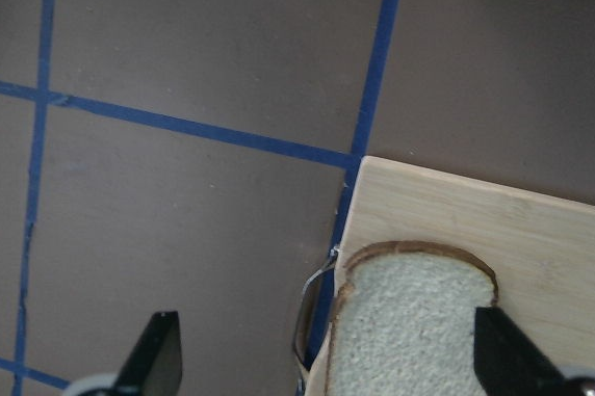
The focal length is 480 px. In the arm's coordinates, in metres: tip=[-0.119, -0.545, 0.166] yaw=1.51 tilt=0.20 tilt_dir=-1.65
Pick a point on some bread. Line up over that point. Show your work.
Bread: pixel (409, 296)
Where the gripper would land: (356, 212)
Error right in the picture ≈ 0.033 m
Error up in the picture ≈ -0.052 m
Picture right, in the arm's axes = (cos(yaw), sin(yaw)) = (cos(1.51), sin(1.51)) = (0.061, 0.998)
Picture up, in the arm's axes = (-sin(yaw), cos(yaw)) = (-0.998, 0.061)
Move = error right × picture right + error up × picture up = 0.033 × (0.061, 0.998) + (-0.052) × (-0.998, 0.061) = (0.054, 0.030) m
Goal = tip + move = (-0.119, -0.545) + (0.054, 0.030) = (-0.065, -0.515) m
Distance to move = √(0.054² + 0.030²) = 0.062 m
Lined up before the move (within 0.02 m)? 0.062 ≥ 0.02, so no
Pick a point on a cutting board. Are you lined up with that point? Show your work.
Cutting board: pixel (550, 247)
Where the gripper would land: (356, 212)
Error right in the picture ≈ 0.116 m
Error up in the picture ≈ -0.019 m
Picture right, in the arm's axes = (cos(yaw), sin(yaw)) = (cos(1.51), sin(1.51)) = (0.061, 0.998)
Picture up, in the arm's axes = (-sin(yaw), cos(yaw)) = (-0.998, 0.061)
Move = error right × picture right + error up × picture up = 0.116 × (0.061, 0.998) + (-0.019) × (-0.998, 0.061) = (0.026, 0.115) m
Goal = tip + move = (-0.119, -0.545) + (0.026, 0.115) = (-0.093, -0.430) m
Distance to move = √(0.026² + 0.115²) = 0.118 m
Lined up (within 0.02 m)? 0.118 ≥ 0.02, so no
